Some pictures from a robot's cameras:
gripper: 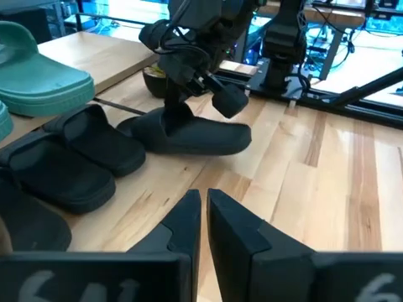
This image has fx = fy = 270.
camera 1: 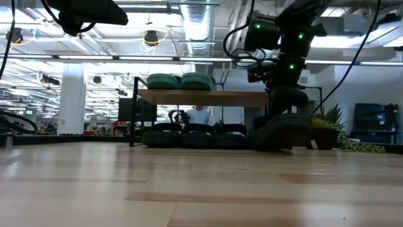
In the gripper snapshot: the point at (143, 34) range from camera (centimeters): 40
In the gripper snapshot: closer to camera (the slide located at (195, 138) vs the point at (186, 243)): point at (186, 243)
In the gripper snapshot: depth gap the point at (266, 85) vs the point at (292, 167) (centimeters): 20
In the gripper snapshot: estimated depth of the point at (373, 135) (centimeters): 57
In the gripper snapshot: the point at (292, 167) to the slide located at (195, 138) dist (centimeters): 17
